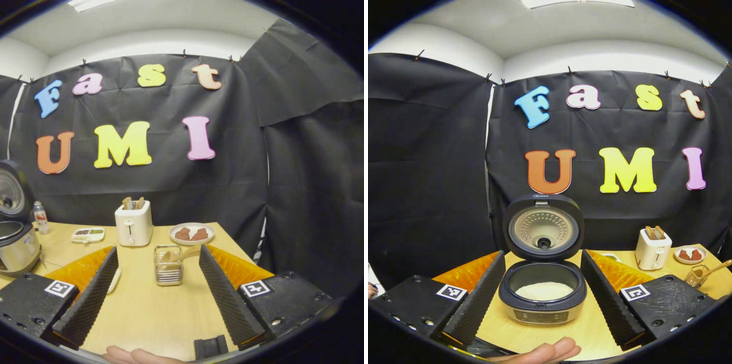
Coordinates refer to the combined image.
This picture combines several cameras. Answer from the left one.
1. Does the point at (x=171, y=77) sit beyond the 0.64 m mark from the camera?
Yep.
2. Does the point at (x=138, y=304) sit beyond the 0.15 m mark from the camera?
Yep.
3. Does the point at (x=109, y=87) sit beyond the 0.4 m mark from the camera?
Yep.
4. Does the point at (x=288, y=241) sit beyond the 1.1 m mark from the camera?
Nope.
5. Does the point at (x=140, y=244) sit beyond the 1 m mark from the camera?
Nope.
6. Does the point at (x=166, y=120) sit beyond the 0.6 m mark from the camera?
Yep.
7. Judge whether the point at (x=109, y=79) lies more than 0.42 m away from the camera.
Yep.
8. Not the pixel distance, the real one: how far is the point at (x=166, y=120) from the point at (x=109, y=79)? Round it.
Approximately 0.59 m.
